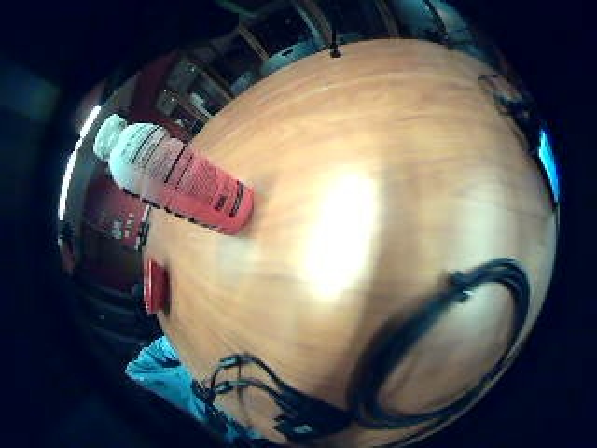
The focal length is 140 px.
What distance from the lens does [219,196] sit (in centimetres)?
11.4

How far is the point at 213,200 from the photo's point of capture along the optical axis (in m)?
0.111

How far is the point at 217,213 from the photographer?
0.388ft

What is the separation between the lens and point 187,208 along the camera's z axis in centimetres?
9.8

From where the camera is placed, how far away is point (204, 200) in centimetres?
10.5
